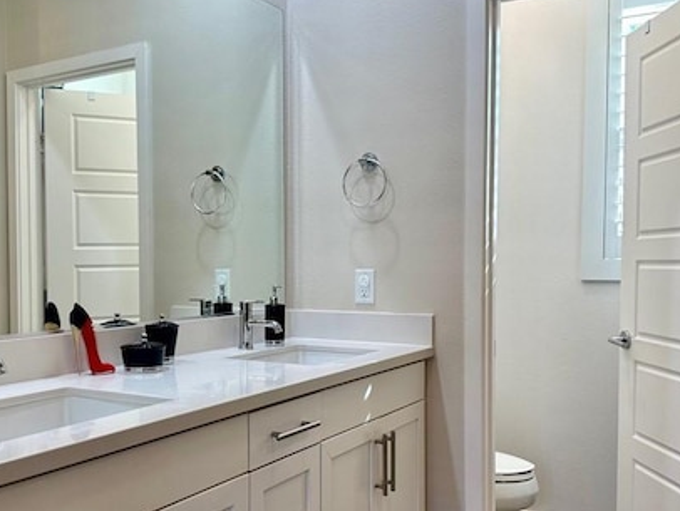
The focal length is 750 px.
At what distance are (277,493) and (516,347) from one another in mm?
1863

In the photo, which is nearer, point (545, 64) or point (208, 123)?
point (208, 123)

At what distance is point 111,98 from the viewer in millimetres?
2082

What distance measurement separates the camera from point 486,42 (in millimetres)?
2339

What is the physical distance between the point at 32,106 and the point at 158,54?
51 centimetres

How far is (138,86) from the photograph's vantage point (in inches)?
85.3

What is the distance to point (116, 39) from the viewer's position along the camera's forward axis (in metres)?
2.09

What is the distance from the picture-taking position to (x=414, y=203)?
2.45 metres

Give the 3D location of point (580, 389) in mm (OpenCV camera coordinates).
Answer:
(995, 557, 3127)

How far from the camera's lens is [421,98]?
2.45m

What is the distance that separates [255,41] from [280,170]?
443 mm

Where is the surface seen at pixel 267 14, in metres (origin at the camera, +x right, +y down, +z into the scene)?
(-0.25, -0.83, 2.64)

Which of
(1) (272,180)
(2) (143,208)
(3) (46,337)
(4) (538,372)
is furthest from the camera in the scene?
(4) (538,372)

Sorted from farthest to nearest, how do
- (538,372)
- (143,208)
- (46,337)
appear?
(538,372)
(143,208)
(46,337)

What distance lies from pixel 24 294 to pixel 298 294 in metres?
1.08

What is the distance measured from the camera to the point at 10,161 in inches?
70.2

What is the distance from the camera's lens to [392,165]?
2.49m

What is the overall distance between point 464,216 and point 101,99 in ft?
3.69

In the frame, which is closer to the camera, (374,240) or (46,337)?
(46,337)

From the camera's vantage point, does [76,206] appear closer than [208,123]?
Yes

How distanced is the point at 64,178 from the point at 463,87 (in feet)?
4.00

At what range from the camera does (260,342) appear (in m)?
2.51

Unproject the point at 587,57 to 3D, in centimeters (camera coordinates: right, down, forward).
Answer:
(99, -79, 313)
